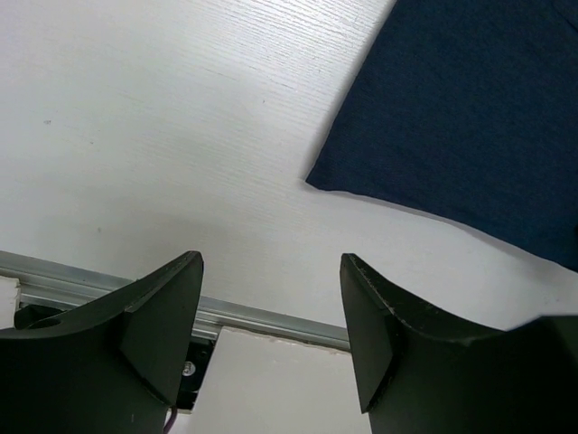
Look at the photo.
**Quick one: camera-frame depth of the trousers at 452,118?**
0.336m

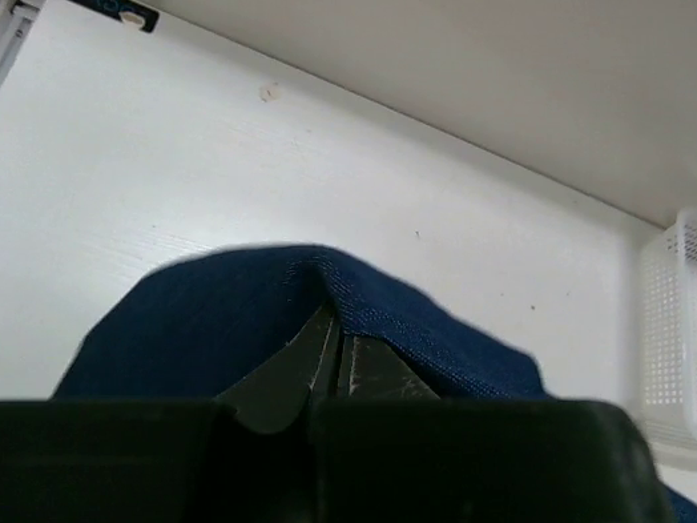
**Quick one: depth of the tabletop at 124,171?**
0.578m

